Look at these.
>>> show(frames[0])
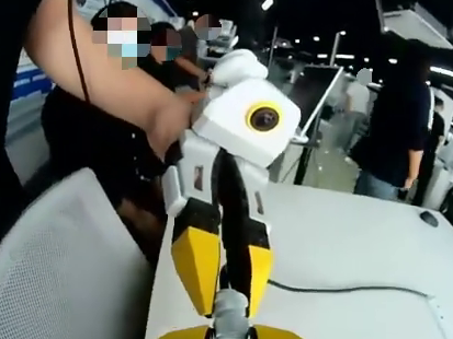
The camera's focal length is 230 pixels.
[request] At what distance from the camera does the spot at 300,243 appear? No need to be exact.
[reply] The spot at 300,243 appears at a camera distance of 45 cm.
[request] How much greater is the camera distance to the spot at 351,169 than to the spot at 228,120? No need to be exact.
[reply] Measured from the camera, the spot at 351,169 sits behind the spot at 228,120 by 318 cm.
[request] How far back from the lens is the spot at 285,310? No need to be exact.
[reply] The spot at 285,310 appears at a camera distance of 30 cm.
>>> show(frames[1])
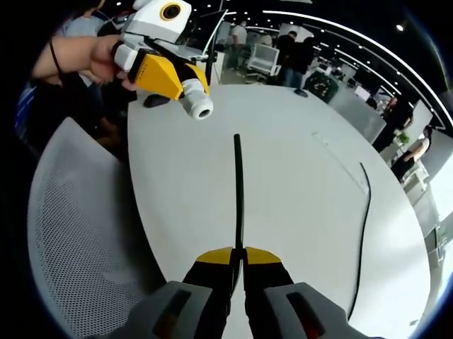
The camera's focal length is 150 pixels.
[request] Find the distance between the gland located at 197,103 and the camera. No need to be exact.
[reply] The camera sees the gland located at 197,103 at a depth of 9 cm.
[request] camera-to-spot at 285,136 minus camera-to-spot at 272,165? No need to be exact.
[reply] Behind the spot at 272,165, at a greater camera distance, sits the spot at 285,136, by 9 cm.
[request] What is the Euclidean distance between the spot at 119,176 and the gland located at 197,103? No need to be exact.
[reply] The distance of the spot at 119,176 from the gland located at 197,103 is about 32 cm.
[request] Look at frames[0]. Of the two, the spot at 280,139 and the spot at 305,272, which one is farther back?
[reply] For the spot at 280,139 versus the spot at 305,272, the deeper object is the spot at 305,272.
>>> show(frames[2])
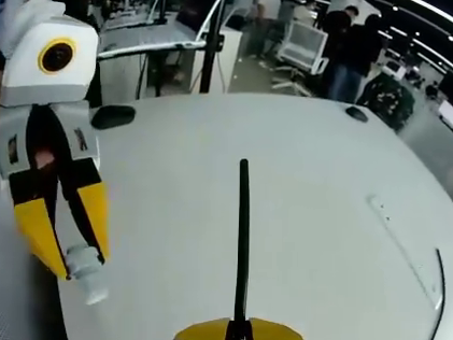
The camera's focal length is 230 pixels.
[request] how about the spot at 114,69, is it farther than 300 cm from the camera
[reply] No
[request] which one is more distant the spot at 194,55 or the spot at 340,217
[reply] Of the spot at 194,55 and the spot at 340,217, the one with the larger depth is the spot at 194,55.
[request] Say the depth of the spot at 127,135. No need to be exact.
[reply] From the lens, the spot at 127,135 is about 42 cm away.
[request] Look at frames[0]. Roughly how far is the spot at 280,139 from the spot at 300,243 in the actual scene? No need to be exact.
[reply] The segment joining the spot at 280,139 and the spot at 300,243 has a length of 34 cm.
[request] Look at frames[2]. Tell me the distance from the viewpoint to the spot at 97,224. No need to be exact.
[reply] The camera sees the spot at 97,224 at a depth of 12 cm.
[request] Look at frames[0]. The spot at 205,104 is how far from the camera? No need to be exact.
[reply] The camera is separated from the spot at 205,104 by 16 cm.
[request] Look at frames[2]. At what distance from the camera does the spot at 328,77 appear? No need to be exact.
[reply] The spot at 328,77 has a depth from the camera of 251 cm.
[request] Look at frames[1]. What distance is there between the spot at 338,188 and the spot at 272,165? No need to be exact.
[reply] The segment joining the spot at 338,188 and the spot at 272,165 has a length of 21 cm.
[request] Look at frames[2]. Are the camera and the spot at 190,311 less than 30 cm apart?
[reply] Yes
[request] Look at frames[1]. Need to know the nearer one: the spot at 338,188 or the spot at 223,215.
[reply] Out of the spot at 338,188 and the spot at 223,215, closest to the camera is the spot at 223,215.
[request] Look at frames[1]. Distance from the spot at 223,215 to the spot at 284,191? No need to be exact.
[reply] The straight-line distance between the spot at 284,191 and the spot at 223,215 is 14 cm.
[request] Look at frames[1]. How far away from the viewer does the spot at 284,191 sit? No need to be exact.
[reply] From where the picture was taken, the spot at 284,191 is about 31 cm away.
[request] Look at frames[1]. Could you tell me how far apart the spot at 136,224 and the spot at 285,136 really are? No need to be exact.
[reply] Taking depth into account, the spot at 136,224 and the spot at 285,136 are 46 cm apart.
